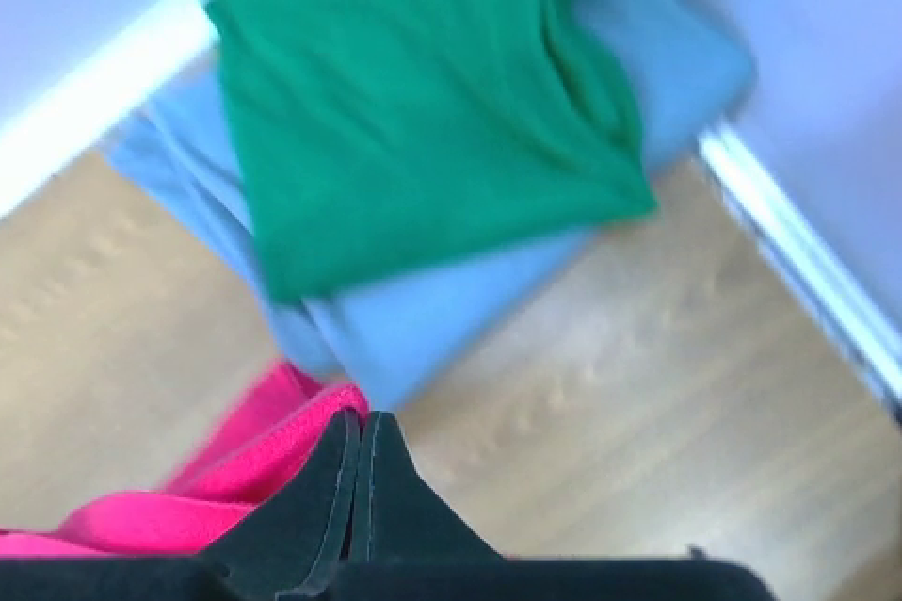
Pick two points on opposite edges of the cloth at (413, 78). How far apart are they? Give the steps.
Actual size ≈ 18.2 cm
Edge pixels: (230, 124), (586, 35)
Size in the image = √((586 - 230)² + (124 - 35)²) = 367 px
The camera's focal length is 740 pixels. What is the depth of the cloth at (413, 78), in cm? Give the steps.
Depth = focal length × actual size / size in the image = 740 × 18.2 / 367 = 36.7 cm
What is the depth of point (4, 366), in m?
0.472
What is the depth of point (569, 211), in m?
0.359
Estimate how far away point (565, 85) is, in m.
0.350
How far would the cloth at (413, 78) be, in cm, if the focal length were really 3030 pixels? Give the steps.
Depth = focal length × actual size / size in the image = 3030 × 18.2 / 367 = 150.3 cm
